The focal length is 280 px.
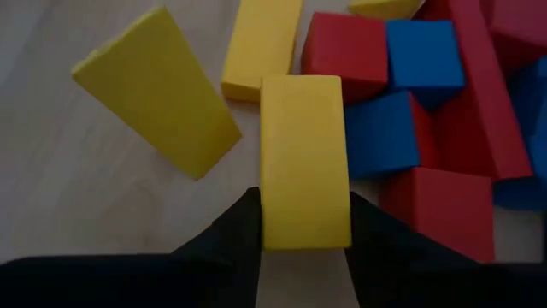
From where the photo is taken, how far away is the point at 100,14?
0.452 feet

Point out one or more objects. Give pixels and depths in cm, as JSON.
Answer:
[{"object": "yellow block", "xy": [303, 162], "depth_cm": 9.3}, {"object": "yellow wedge", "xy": [158, 94], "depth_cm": 8.4}]

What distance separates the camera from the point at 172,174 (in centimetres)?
12.2

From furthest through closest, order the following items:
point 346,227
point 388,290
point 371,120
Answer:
point 371,120 → point 346,227 → point 388,290

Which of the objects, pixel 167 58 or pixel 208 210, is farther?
pixel 208 210

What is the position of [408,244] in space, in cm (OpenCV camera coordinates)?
(3.1, 2.1, 6.4)

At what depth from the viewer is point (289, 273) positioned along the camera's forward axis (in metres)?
0.12

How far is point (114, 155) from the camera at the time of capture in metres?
0.12

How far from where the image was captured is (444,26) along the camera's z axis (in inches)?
4.63

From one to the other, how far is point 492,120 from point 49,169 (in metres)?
0.18

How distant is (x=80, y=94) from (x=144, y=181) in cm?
5.2

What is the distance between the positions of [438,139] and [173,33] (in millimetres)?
113

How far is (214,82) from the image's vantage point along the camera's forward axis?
0.13 meters

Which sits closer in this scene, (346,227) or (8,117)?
(346,227)

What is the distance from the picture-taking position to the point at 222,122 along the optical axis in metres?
0.11

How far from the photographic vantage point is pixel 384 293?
0.223 ft

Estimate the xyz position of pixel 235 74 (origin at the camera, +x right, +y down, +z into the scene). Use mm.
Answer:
(-17, -34, 118)

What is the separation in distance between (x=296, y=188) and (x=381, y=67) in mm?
61
